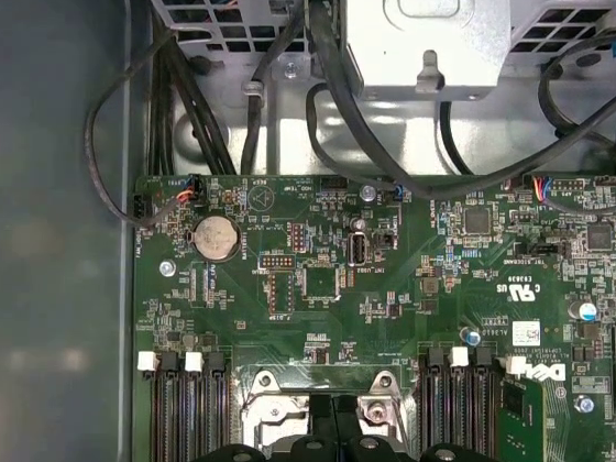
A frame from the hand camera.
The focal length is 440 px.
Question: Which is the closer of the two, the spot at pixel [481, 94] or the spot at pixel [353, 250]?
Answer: The spot at pixel [481, 94], it seems.

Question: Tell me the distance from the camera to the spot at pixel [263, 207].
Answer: I'd say 20.7 centimetres.

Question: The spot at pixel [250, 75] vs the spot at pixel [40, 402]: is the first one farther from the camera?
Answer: yep

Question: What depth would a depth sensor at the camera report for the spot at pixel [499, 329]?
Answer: 20.2 centimetres from the camera.

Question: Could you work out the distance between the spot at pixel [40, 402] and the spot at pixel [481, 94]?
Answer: My estimate is 16.9 centimetres.

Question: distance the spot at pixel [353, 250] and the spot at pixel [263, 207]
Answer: approx 4.7 centimetres

